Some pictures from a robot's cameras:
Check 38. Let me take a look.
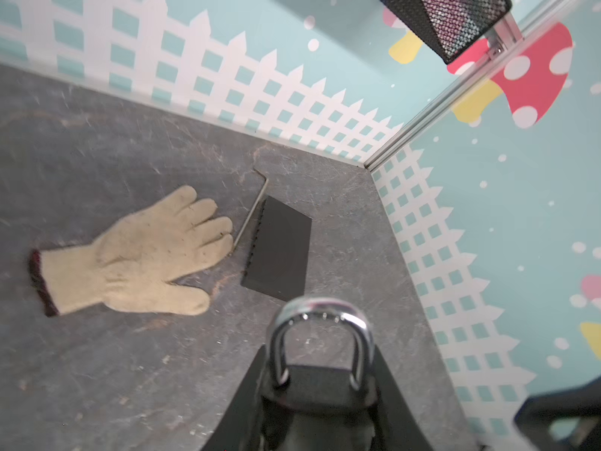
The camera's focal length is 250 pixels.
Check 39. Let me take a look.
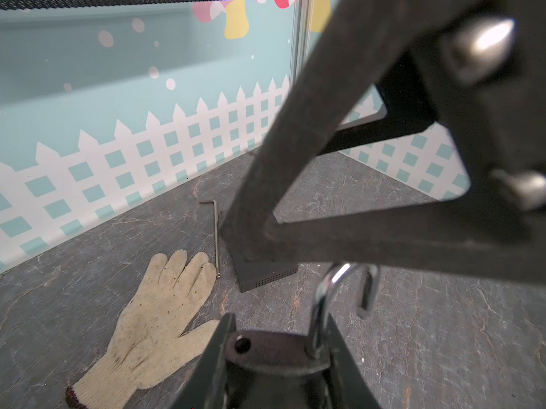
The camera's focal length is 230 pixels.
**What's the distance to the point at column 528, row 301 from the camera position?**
37.7 centimetres

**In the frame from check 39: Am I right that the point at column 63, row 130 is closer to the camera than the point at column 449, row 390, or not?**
No

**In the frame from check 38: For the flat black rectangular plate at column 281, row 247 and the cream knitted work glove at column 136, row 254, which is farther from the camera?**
The flat black rectangular plate

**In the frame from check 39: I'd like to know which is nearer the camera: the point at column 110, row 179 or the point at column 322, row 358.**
The point at column 322, row 358

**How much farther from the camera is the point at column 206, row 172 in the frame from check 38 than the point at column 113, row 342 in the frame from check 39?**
13.3 centimetres

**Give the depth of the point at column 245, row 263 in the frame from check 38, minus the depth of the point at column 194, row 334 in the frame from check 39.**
9.0 centimetres

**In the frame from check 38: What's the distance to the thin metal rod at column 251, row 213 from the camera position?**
45.3 centimetres

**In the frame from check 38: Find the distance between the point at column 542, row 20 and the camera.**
47.8 centimetres

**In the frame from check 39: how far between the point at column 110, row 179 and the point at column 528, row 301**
78.9 centimetres

